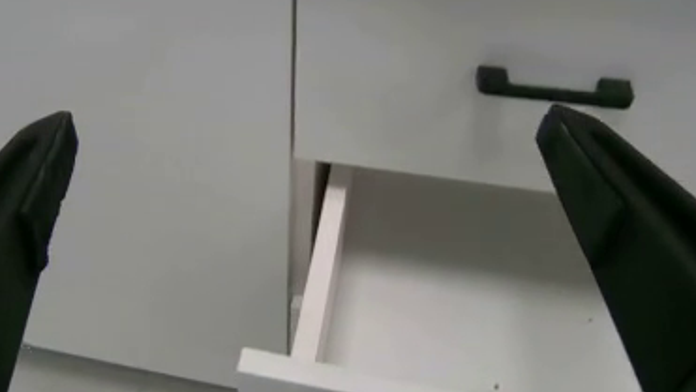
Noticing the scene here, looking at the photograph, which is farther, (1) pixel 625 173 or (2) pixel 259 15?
(2) pixel 259 15

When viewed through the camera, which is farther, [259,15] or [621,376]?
[621,376]

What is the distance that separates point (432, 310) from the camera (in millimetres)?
655

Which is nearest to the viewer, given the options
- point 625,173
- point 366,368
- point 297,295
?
point 625,173

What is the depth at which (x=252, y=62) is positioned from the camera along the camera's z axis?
0.474 metres

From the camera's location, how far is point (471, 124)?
498 millimetres

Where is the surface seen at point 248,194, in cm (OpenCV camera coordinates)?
(-9.7, -0.2, 57.5)

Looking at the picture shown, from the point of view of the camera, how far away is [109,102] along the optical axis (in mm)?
516

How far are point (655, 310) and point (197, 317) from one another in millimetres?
676

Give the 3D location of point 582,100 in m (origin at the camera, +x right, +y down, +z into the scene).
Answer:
(0.160, -0.067, 0.448)

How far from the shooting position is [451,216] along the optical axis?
74.7cm

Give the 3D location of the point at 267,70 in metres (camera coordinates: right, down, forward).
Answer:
(-0.066, -0.100, 0.479)

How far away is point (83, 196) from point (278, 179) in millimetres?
214

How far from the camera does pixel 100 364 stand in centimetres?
89.7

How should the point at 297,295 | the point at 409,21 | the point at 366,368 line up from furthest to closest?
the point at 297,295
the point at 366,368
the point at 409,21

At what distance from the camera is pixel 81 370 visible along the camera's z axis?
0.889 metres

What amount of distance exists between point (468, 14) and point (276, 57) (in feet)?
0.473

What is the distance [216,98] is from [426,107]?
0.563 ft

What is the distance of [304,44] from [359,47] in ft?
0.135

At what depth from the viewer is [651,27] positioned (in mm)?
430

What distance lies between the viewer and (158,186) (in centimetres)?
58.2

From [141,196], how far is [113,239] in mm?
86

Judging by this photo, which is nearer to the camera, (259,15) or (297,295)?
(259,15)
